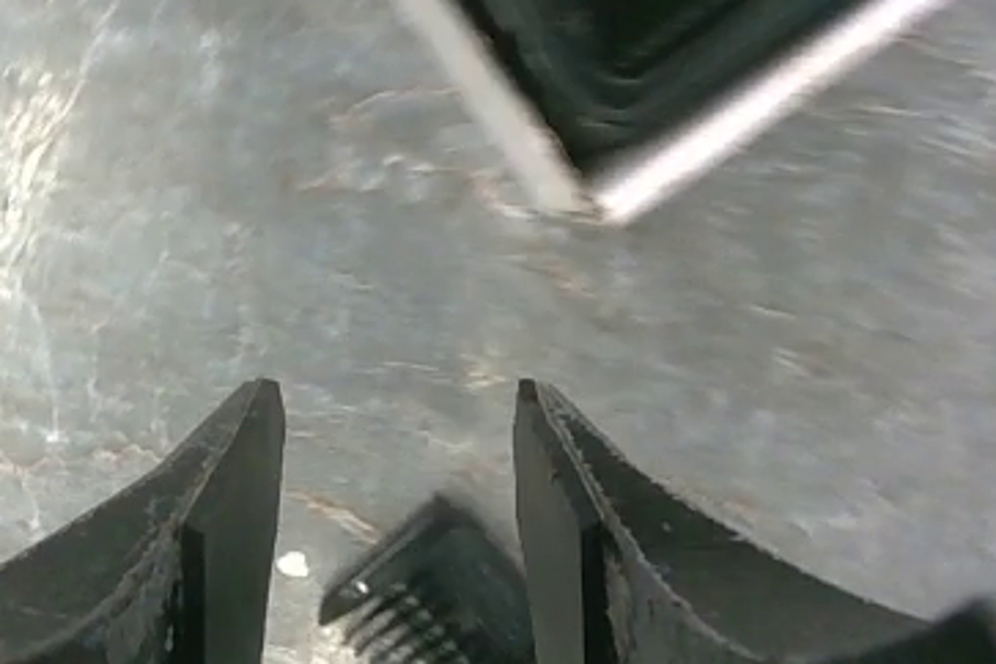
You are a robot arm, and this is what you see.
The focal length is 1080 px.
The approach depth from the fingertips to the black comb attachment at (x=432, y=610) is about 2.0 cm.
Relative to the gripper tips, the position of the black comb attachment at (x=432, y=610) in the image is lower.
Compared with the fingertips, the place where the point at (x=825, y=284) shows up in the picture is higher.
